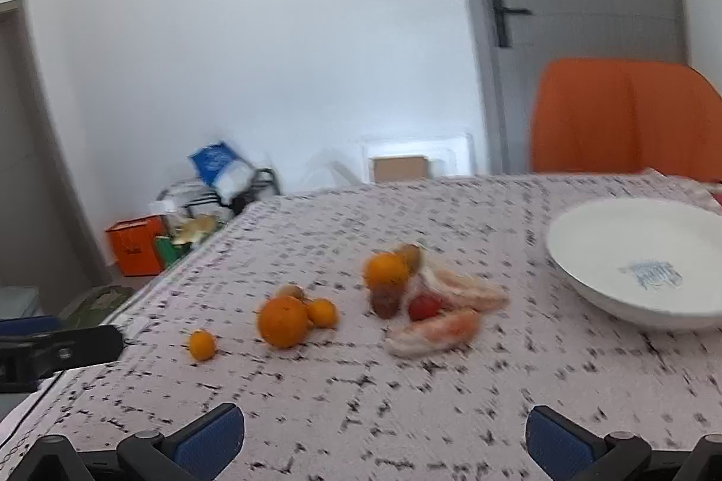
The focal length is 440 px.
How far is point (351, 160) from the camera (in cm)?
193.6
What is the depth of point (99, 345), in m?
0.189
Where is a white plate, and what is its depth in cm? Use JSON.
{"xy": [667, 265], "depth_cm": 33.8}
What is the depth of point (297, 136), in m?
1.938
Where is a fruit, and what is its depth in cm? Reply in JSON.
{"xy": [282, 320], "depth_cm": 33.6}
